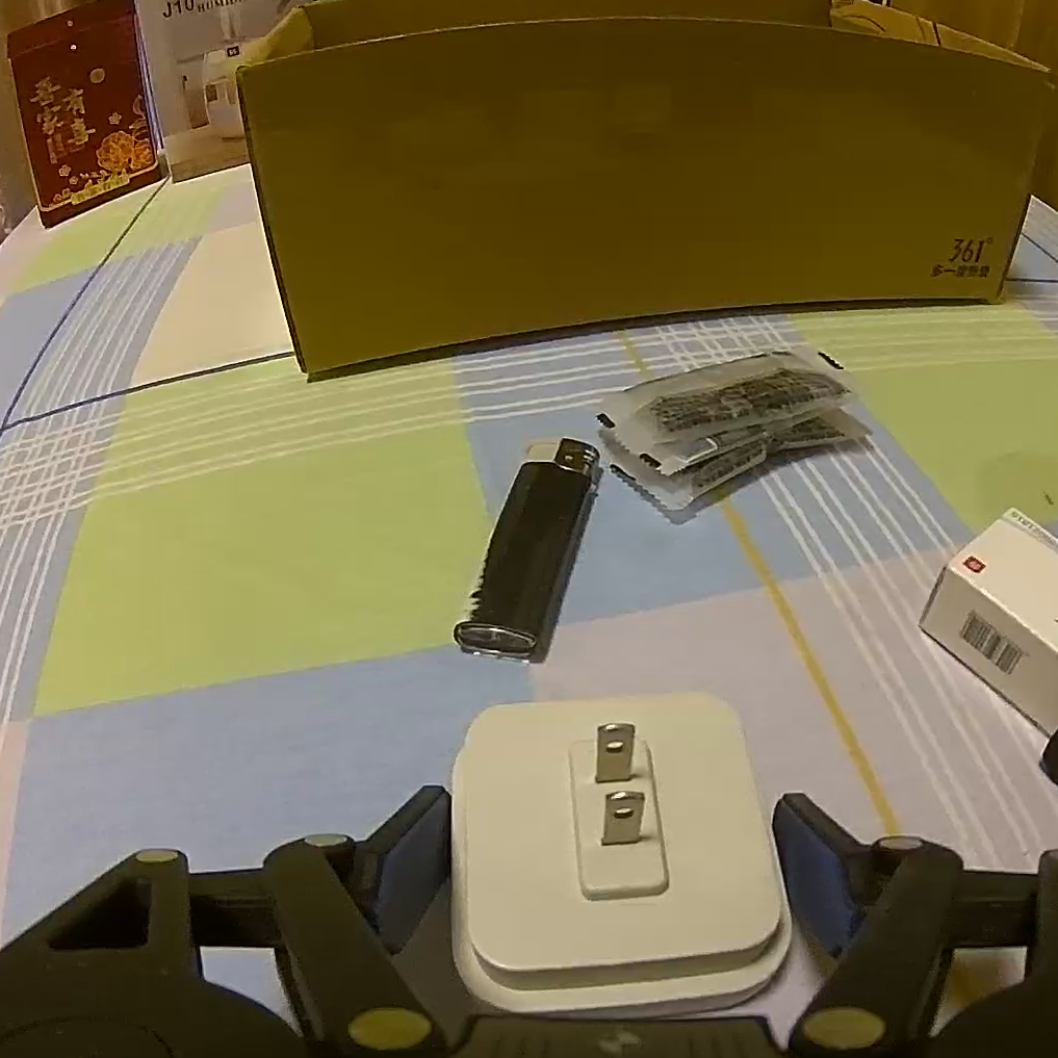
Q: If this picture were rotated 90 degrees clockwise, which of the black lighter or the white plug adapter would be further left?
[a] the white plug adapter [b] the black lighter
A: [a] the white plug adapter
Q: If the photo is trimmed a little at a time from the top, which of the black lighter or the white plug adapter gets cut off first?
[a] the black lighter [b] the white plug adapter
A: [a] the black lighter
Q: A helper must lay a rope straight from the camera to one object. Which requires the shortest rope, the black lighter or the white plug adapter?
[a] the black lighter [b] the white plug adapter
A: [b] the white plug adapter
